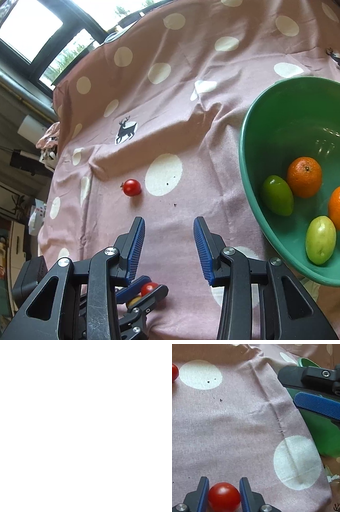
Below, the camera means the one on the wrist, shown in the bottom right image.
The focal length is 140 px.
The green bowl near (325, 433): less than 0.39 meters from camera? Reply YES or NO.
YES
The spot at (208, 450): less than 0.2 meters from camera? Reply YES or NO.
YES
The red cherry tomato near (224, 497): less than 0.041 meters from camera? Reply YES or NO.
NO
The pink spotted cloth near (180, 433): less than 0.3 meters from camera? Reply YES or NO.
YES
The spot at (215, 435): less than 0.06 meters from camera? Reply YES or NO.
NO
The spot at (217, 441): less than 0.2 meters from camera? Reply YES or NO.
YES
